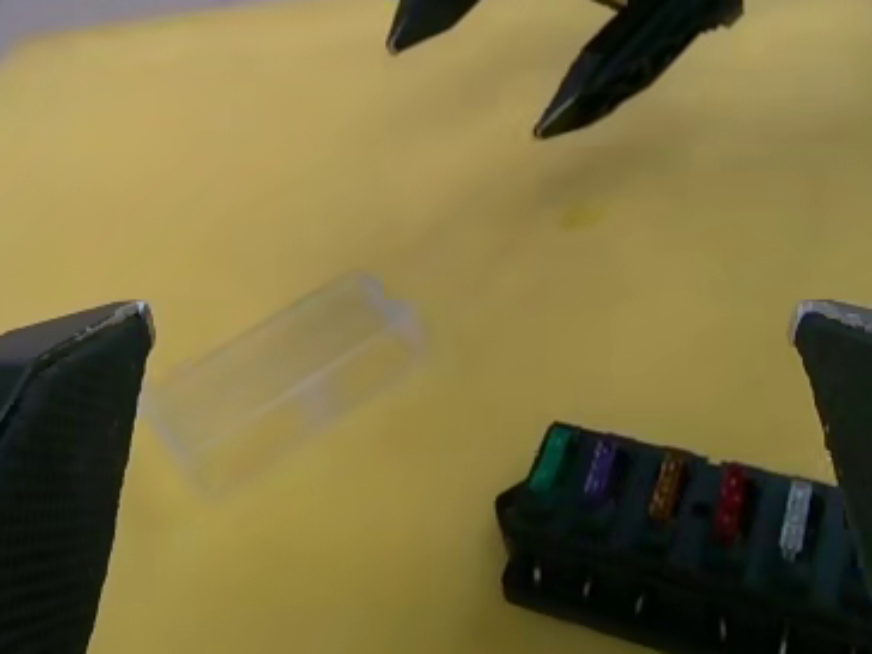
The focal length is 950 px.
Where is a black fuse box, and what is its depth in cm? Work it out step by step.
Position in the image: (674, 549)
Opposite edges: (676, 652), (735, 465)
Span in the image = sqrt((735 - 676)^2 + (652 - 465)^2) = 196 px
True span: about 4.7 cm
Depth = focal length * true span / span in the image = 950 * 4.7 / 196 = 22.8 cm
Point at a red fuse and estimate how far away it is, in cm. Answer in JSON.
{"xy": [731, 482], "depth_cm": 23.1}
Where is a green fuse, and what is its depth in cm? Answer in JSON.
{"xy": [552, 458], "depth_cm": 24.8}
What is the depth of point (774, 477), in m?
0.23
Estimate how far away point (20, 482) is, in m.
0.07
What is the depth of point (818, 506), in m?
0.22
